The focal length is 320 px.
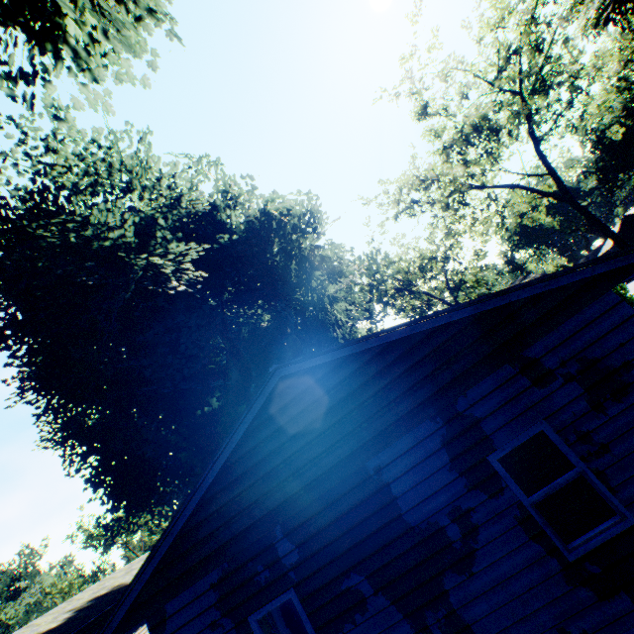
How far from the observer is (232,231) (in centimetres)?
1805

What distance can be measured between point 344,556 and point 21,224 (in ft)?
51.4

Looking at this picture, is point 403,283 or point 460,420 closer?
point 460,420

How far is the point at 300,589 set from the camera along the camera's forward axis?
5.43 metres

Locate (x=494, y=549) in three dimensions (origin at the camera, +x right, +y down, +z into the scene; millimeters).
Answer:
(2649, 3461, 4723)

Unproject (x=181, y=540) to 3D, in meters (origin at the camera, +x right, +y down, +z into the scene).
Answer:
(-2.68, 4.42, 6.28)

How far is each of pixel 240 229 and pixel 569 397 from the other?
1641cm

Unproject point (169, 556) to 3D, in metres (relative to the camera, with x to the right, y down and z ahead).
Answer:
(-2.92, 4.75, 6.29)

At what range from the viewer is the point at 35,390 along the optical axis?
18688mm

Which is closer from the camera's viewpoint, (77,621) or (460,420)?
(460,420)

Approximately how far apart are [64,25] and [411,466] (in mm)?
9817

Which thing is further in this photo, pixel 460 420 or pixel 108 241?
pixel 108 241

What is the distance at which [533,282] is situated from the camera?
4.75 meters

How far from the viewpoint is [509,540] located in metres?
4.69

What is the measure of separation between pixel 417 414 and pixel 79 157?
1915 centimetres

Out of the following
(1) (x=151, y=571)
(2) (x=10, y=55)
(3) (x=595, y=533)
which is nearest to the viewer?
(3) (x=595, y=533)

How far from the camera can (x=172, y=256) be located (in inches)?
510

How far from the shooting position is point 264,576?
566 cm

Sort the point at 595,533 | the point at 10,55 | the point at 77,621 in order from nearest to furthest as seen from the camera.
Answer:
the point at 595,533
the point at 10,55
the point at 77,621

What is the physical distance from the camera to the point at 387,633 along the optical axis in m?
4.92

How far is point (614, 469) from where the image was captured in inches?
177

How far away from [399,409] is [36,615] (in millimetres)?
115703

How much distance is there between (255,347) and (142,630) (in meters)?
23.4
